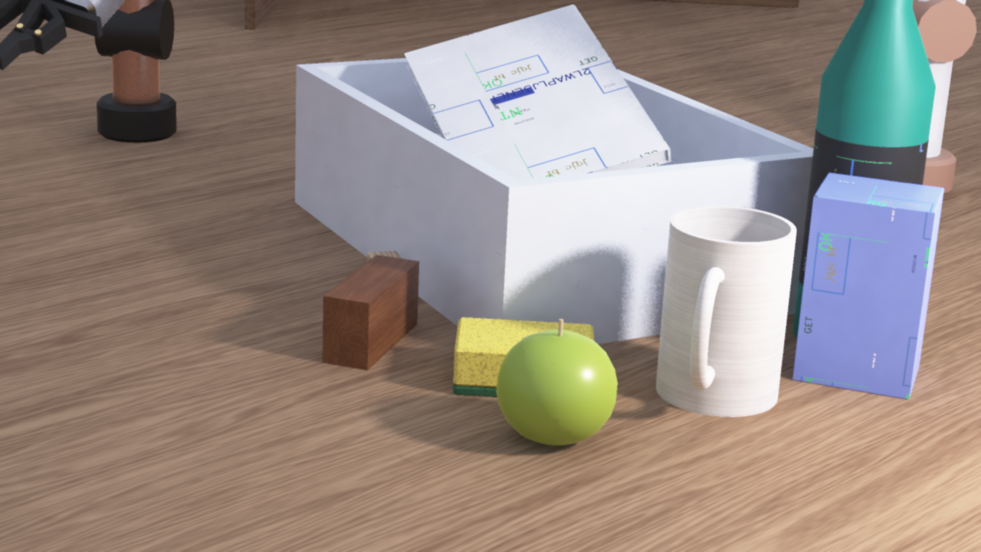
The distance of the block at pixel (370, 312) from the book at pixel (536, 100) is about 27.9 cm.
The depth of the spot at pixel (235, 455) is 97.5 cm.
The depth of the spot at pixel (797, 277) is 123.4 cm.
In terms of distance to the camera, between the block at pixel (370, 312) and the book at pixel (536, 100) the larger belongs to the book.
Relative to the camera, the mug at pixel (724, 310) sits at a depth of 103.7 cm.
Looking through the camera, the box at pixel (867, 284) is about 108.6 cm away.
